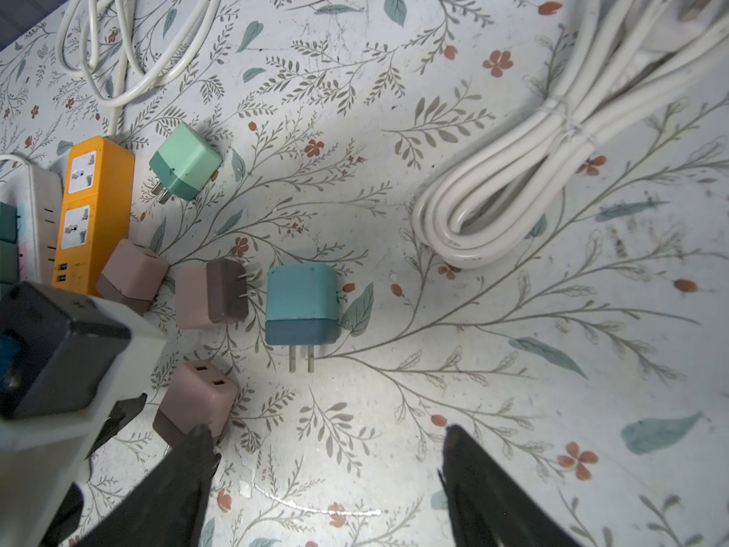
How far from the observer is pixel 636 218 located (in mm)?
171

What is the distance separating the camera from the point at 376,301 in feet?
0.649

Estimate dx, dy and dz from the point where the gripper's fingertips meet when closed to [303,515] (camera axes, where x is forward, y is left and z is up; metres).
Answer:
(0.093, 0.028, -0.090)

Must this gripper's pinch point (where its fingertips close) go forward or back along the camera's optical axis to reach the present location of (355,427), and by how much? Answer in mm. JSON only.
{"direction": "forward", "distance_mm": 94}

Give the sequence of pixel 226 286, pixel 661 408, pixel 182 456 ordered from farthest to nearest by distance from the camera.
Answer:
pixel 226 286, pixel 661 408, pixel 182 456

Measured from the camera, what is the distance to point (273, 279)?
0.623 ft

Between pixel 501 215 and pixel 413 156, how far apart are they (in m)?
0.072

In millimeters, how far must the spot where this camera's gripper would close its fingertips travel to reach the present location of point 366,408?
98

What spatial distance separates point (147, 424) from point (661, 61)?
38.1 cm

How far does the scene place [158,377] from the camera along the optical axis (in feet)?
0.762

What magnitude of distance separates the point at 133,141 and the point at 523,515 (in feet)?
1.264

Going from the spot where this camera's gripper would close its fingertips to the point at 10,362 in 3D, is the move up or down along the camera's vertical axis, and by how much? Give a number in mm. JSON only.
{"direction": "up", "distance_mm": 23}

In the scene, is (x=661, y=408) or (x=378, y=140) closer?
(x=661, y=408)

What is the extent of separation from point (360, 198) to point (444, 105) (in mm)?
78

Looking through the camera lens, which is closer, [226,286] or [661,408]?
[661,408]

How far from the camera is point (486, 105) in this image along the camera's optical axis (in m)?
0.200

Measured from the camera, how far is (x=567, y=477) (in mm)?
161

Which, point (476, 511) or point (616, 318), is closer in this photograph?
point (476, 511)

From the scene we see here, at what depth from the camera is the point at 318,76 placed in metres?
0.237

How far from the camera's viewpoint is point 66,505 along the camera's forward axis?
0.112m

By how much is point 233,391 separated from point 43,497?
0.106m

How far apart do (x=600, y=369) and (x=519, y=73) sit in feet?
0.532

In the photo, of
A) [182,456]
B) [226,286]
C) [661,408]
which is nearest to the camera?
[182,456]

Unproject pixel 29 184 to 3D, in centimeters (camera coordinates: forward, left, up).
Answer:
(27.4, 34.3, 8.5)

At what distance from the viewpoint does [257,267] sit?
0.225 metres

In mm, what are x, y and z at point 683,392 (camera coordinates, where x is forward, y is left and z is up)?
(157, -141, -49)

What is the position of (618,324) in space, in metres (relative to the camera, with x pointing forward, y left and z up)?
(0.166, -0.122, -0.023)
